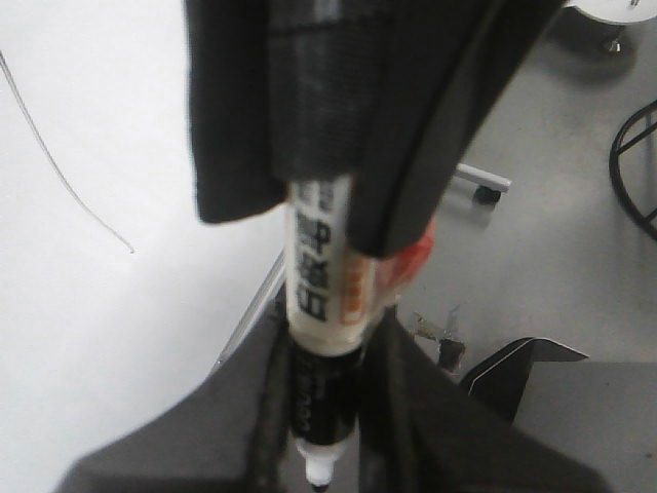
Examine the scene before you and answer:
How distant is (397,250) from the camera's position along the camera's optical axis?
74mm

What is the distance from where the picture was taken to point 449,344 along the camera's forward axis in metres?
1.12

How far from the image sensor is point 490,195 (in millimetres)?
1291

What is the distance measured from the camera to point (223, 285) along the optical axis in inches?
15.20

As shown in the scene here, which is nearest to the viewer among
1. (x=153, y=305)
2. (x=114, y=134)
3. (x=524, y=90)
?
(x=114, y=134)

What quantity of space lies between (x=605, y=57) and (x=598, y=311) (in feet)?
2.58

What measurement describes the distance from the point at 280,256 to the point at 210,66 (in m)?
0.36

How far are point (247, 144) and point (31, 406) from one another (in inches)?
12.44

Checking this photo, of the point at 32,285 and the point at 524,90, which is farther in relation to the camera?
the point at 524,90

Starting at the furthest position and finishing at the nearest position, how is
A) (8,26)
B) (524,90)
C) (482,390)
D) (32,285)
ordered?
(524,90) → (482,390) → (32,285) → (8,26)

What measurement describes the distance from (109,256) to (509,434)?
31.0cm

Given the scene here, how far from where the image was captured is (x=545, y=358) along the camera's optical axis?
3.063ft

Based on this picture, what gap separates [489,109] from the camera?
6.5 cm

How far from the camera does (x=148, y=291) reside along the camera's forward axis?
34.9cm

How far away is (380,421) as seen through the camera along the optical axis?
0.283 feet

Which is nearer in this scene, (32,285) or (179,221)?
(32,285)

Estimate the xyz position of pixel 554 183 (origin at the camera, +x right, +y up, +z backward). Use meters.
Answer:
(0.578, 0.104, -1.298)

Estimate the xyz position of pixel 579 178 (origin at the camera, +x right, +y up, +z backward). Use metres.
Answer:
(0.641, 0.117, -1.299)

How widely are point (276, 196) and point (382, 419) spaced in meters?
0.04

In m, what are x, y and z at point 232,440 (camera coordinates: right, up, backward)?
(-0.012, -0.027, -0.064)

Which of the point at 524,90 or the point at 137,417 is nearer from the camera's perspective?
the point at 137,417

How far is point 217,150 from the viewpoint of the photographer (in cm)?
6.9

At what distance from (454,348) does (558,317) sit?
0.25 meters
